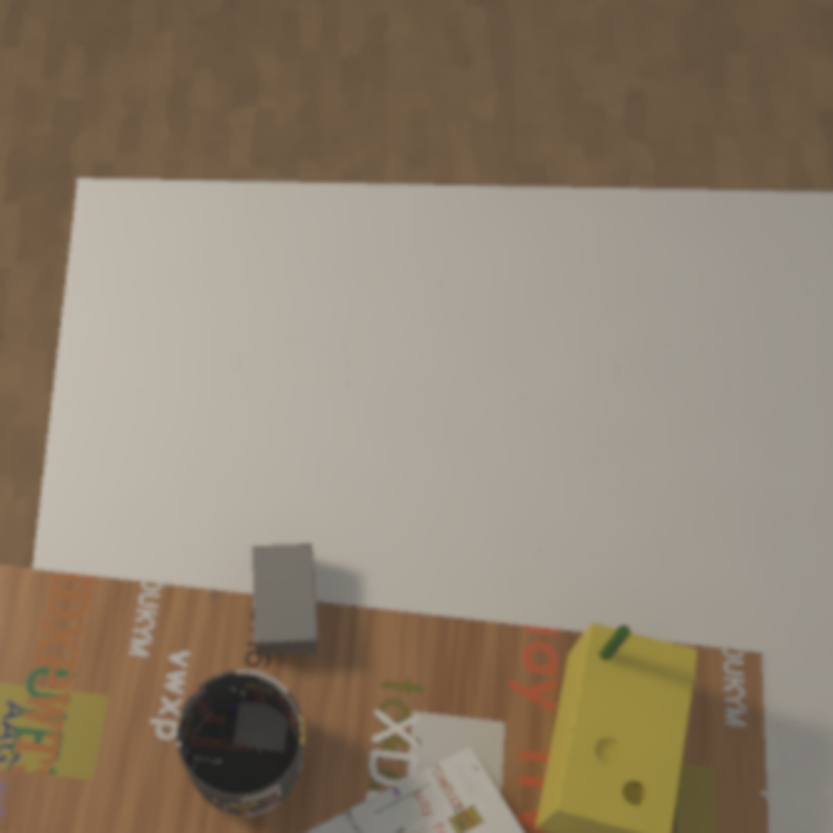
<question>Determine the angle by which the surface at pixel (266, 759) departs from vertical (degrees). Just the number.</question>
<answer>90</answer>
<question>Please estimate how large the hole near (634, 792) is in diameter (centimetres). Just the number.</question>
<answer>1.2</answer>
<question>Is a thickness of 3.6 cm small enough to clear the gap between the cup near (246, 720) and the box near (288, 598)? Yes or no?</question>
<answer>No.</answer>
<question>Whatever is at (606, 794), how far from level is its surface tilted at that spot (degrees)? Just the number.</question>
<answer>0</answer>
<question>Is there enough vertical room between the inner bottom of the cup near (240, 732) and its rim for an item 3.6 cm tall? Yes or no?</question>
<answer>Yes.</answer>
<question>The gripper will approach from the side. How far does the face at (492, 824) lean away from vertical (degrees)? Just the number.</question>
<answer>79</answer>
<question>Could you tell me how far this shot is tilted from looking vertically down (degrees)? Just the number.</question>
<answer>28</answer>
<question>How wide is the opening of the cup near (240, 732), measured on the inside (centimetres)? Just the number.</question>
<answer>5.8</answer>
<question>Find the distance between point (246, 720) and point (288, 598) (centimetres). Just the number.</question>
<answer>6.7</answer>
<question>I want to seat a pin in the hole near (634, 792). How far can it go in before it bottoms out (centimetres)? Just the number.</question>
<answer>0.7</answer>
